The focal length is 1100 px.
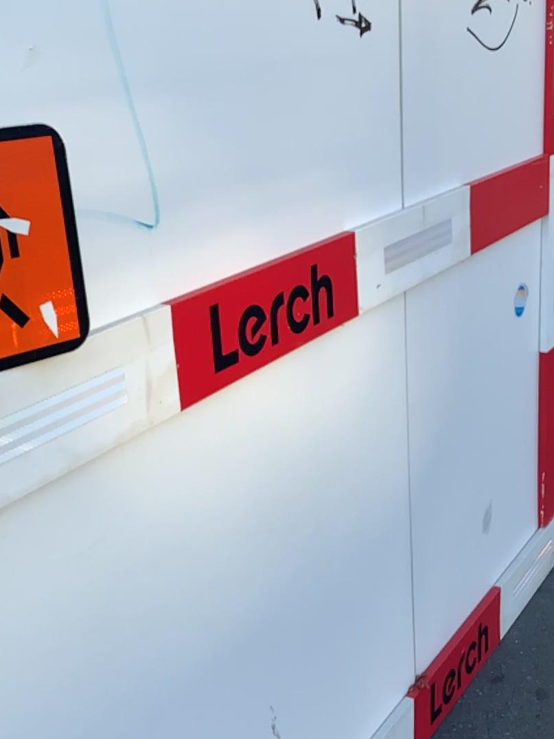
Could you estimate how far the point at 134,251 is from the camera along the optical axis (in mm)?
1350

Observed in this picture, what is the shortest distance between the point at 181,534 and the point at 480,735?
109 cm

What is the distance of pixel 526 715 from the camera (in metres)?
2.36

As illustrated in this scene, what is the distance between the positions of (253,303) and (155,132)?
0.32 m

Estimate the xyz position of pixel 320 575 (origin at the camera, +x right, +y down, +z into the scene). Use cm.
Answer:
(8, 36, 191)

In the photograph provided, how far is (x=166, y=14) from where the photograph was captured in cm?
137

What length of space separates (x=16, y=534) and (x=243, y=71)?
2.32ft

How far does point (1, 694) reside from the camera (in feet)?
4.17

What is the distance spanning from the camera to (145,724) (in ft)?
4.96

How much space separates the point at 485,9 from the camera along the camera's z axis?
2.17 metres

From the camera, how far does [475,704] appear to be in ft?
7.88

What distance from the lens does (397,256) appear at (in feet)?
6.59

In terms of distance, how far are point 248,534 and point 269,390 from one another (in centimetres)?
22

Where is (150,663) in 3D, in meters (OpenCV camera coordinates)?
(-0.17, 0.40, 1.51)

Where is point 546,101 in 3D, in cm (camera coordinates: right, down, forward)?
(64, -63, 255)

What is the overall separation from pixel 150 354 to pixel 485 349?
1184 millimetres

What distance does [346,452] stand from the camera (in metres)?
1.94
